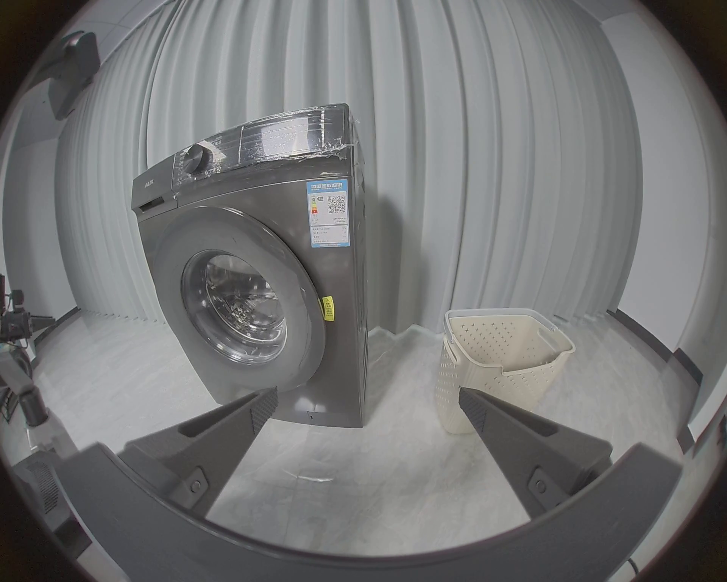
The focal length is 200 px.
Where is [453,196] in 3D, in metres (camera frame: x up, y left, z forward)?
(0.417, -0.394, 0.769)

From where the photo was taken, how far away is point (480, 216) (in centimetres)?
80.0

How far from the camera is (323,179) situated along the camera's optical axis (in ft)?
0.924

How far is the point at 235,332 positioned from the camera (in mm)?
527

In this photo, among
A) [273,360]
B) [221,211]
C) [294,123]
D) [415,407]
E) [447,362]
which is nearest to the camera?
[294,123]

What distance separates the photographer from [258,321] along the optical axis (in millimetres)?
540

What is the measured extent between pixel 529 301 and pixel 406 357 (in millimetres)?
821

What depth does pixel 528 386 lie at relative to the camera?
42.1 cm

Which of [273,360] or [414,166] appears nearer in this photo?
[273,360]

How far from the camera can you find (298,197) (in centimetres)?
29.4

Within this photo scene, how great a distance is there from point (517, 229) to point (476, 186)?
12.18 inches

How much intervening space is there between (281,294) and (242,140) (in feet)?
0.972

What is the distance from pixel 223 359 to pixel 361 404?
1.387 ft

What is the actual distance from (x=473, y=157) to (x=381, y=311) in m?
0.869

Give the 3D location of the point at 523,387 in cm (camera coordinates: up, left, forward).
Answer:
(-26.7, -44.3, 42.1)

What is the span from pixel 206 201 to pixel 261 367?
421 millimetres

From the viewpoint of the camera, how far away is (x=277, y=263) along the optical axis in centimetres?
34.9

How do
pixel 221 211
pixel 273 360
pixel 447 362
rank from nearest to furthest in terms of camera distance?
1. pixel 221 211
2. pixel 273 360
3. pixel 447 362

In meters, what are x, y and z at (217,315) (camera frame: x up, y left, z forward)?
(-0.073, 0.437, 0.502)

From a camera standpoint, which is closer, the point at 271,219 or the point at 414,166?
the point at 271,219

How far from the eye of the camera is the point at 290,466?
452 mm

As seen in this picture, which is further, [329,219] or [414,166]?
[414,166]

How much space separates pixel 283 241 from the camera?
1.085ft
